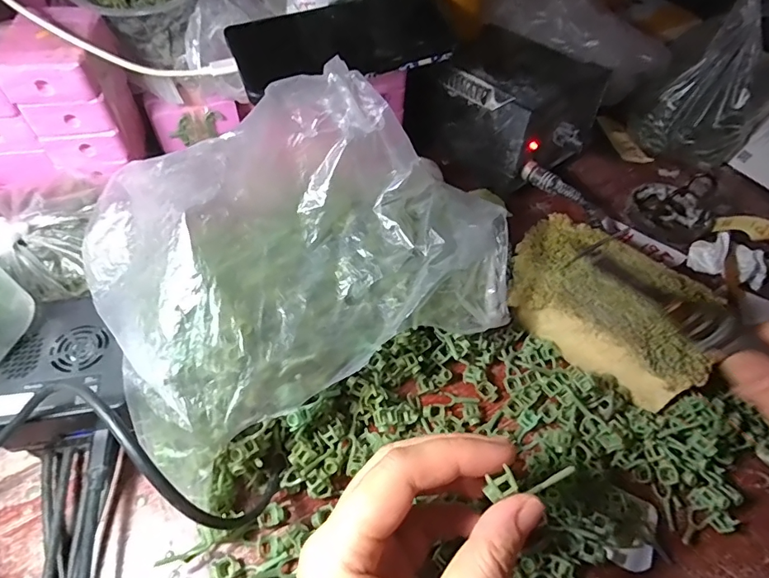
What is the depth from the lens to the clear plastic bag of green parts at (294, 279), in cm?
26.8
